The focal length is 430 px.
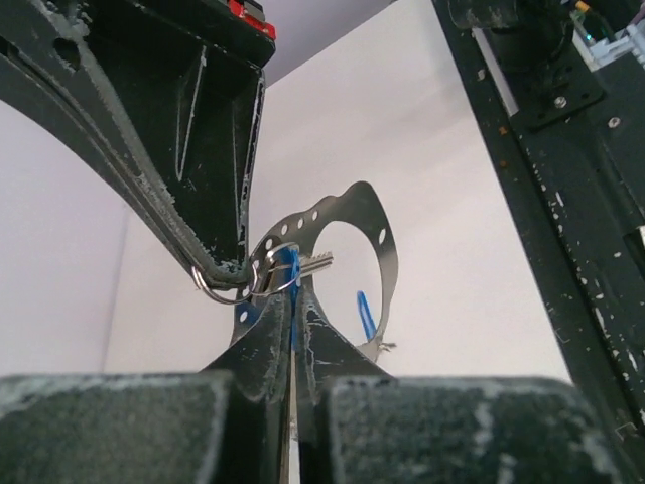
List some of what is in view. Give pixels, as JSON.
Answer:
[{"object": "key", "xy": [319, 264]}, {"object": "keyring", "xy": [291, 269]}]

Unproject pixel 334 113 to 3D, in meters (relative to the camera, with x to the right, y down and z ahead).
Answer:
(0.016, -0.194, 0.657)

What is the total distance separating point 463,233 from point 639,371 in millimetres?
190

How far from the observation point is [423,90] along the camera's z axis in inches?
22.57

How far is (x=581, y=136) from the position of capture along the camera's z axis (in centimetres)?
42.8

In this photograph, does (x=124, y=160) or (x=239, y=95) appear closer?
(x=124, y=160)

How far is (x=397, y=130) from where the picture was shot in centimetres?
57.2

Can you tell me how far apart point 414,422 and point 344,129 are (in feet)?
2.048

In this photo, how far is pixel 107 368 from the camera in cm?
74.5

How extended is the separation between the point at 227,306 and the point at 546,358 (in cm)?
41.3

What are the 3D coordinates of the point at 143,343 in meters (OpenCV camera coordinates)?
(-0.302, 0.170, 0.711)

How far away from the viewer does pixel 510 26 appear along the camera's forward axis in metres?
0.420

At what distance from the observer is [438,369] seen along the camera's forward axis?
1.390ft

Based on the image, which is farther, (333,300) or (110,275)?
(110,275)

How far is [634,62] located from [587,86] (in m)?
0.042

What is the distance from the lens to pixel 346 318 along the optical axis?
1.653ft

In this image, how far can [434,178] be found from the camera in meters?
0.510

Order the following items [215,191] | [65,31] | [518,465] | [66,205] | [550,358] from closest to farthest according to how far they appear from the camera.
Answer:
[518,465] < [65,31] < [215,191] < [550,358] < [66,205]
